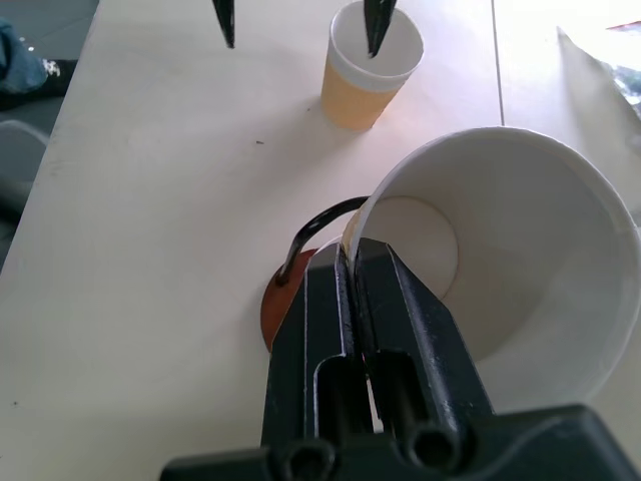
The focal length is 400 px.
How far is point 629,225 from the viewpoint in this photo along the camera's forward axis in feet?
0.29

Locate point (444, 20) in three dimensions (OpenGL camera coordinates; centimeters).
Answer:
(14.1, 24.1, -42.9)

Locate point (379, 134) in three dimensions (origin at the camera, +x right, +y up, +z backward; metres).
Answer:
(0.057, 0.095, -0.356)

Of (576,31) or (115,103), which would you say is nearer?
(115,103)

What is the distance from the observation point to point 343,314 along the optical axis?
0.07 meters

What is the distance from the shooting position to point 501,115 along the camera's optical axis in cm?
40.7

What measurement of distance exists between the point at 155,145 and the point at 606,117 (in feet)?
1.44

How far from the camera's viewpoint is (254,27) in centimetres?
36.0

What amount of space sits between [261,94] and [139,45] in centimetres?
10.9

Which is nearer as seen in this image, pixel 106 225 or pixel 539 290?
pixel 539 290

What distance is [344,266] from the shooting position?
82mm

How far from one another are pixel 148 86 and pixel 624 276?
1.101 ft

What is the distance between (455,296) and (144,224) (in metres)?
0.22

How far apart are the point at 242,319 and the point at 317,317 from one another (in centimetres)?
21.8

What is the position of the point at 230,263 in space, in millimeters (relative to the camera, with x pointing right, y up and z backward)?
(-61, -17, -287)

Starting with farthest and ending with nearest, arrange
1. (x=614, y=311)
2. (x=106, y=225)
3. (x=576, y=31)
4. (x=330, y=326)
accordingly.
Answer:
(x=576, y=31), (x=106, y=225), (x=614, y=311), (x=330, y=326)

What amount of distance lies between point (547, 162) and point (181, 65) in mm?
319

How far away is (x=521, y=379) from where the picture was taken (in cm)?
10.8

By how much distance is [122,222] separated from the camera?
0.919 feet

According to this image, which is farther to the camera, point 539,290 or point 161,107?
point 161,107

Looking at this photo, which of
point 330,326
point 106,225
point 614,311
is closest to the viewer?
point 330,326

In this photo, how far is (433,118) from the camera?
1.240ft

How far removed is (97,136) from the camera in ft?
0.97
